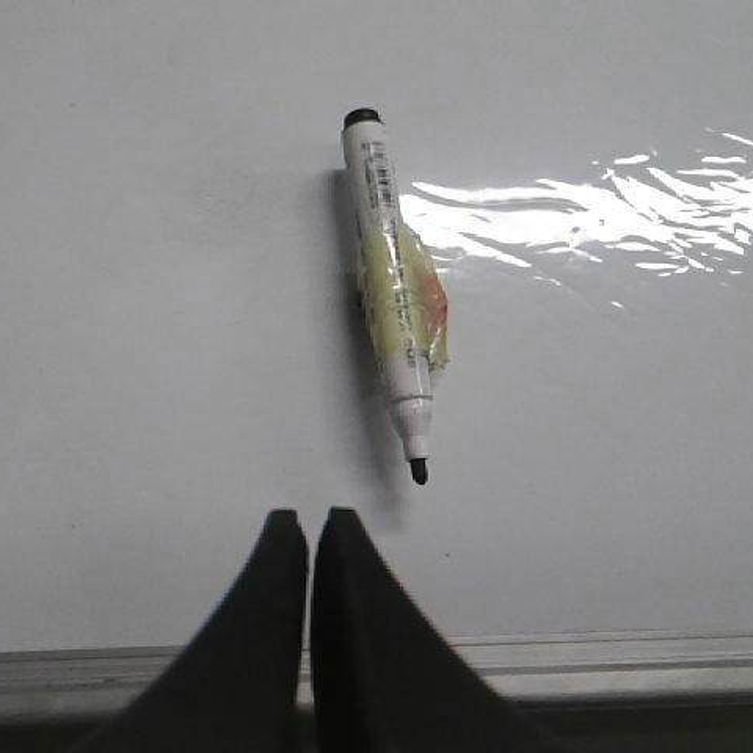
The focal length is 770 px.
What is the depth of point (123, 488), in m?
0.25
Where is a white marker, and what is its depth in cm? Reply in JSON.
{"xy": [389, 275], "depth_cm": 24.7}
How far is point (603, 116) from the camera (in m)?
0.30
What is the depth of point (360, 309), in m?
0.27
